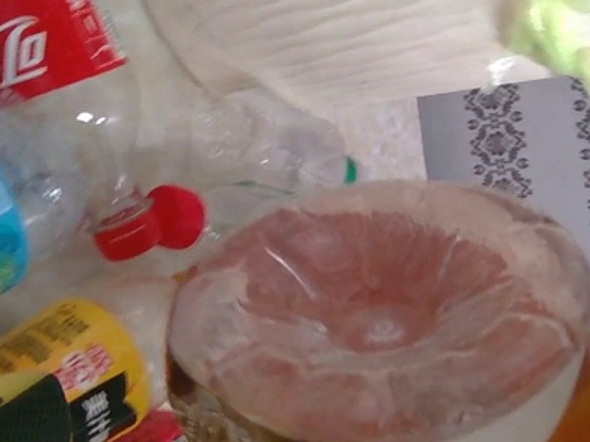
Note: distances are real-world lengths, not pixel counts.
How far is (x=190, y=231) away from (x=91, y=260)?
0.048 m

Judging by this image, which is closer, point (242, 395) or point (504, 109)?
point (242, 395)

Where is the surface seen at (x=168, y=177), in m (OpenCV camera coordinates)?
(-0.073, -0.026, 0.354)

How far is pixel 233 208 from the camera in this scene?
35.5 cm

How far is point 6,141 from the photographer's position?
21.0 cm

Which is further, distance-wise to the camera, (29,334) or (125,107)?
(125,107)

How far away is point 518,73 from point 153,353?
226 mm

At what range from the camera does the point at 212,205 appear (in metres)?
0.354

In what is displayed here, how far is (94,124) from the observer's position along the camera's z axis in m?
0.255

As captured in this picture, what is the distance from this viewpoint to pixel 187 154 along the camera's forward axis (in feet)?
1.208

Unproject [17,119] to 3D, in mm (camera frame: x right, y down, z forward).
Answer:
(-99, -37, 222)

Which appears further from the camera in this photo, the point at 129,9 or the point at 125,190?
the point at 129,9

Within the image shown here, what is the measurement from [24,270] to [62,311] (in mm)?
36

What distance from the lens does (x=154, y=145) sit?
348 millimetres

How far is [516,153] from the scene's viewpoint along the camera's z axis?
712 mm

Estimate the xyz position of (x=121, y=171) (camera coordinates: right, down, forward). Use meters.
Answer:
(-0.078, -0.023, 0.278)

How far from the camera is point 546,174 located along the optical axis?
2.274 ft

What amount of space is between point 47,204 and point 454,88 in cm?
23.0

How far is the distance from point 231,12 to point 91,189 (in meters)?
0.132

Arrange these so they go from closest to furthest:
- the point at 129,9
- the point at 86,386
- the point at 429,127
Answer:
1. the point at 86,386
2. the point at 129,9
3. the point at 429,127

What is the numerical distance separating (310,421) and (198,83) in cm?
33.7

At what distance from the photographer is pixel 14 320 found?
0.880 feet

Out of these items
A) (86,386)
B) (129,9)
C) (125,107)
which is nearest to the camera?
(86,386)
